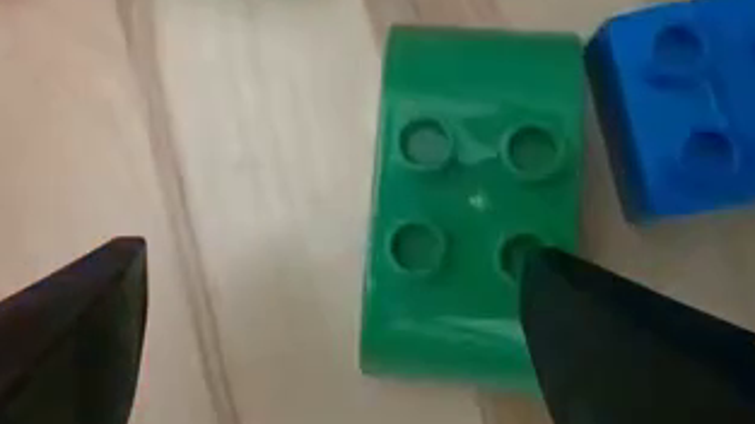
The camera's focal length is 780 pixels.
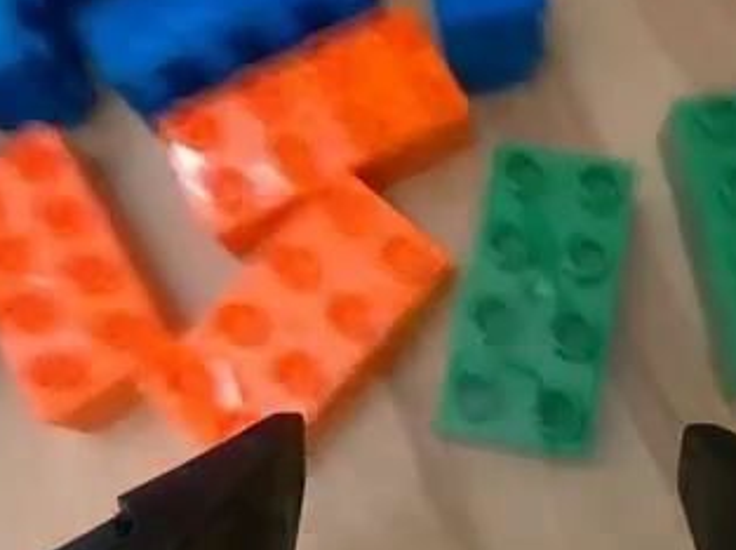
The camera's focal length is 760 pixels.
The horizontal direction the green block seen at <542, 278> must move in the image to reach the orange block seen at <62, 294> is left.
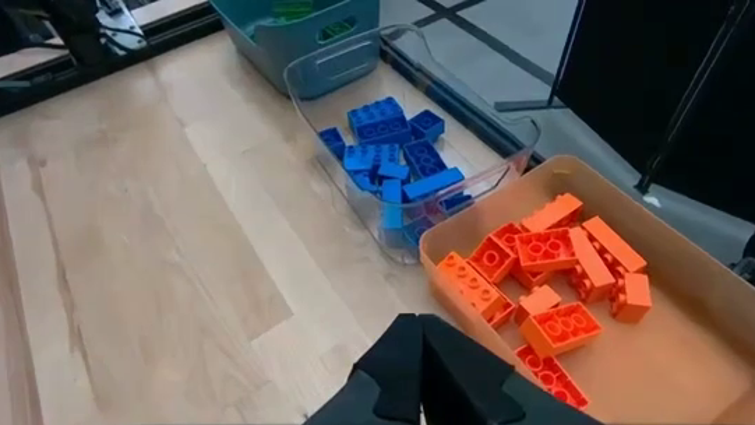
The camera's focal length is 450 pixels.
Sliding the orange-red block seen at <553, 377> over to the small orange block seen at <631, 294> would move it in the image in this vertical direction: up.
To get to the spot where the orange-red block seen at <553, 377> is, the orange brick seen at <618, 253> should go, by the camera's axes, 77 millimetres to the left, 99 millimetres down and 46 millimetres back.
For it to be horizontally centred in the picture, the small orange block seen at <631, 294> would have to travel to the left.
